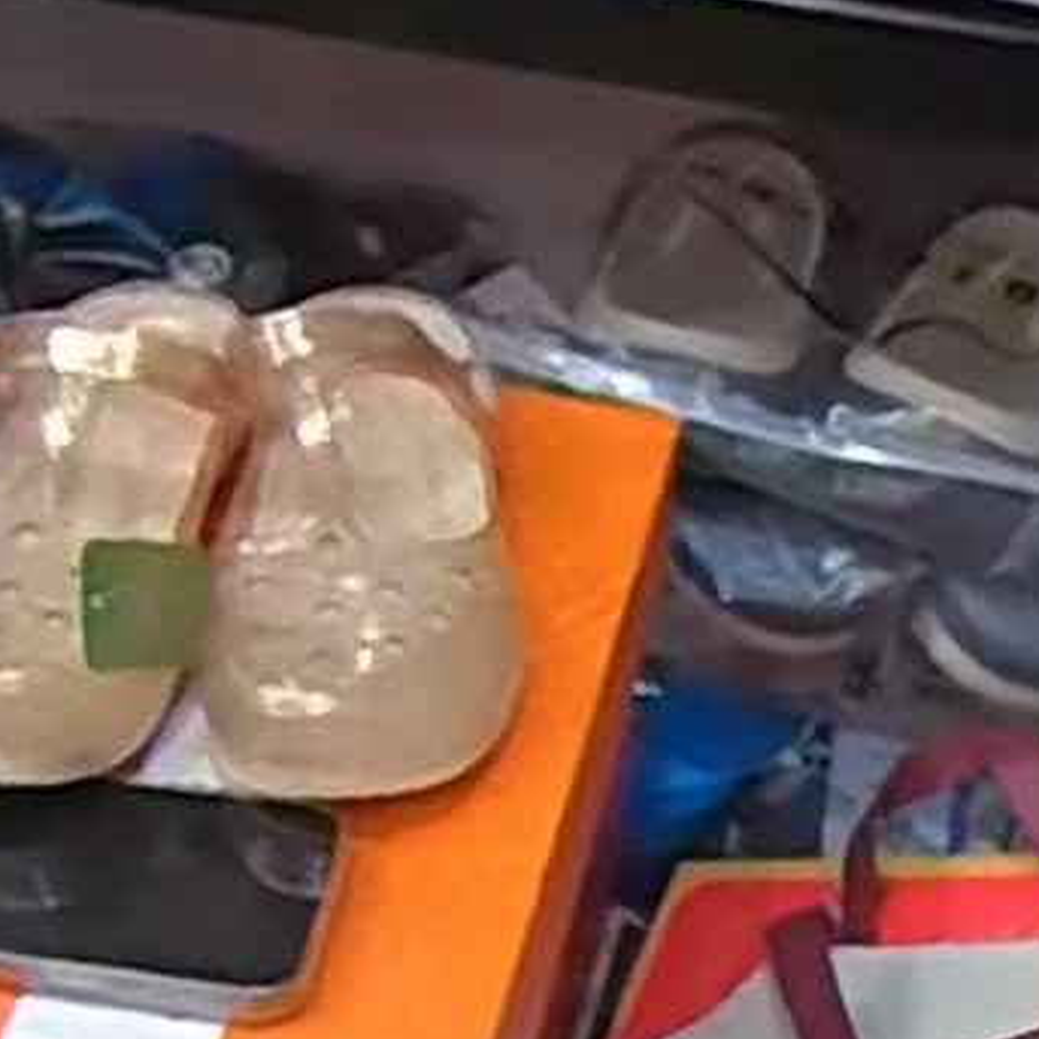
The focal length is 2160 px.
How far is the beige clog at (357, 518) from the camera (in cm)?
63.2
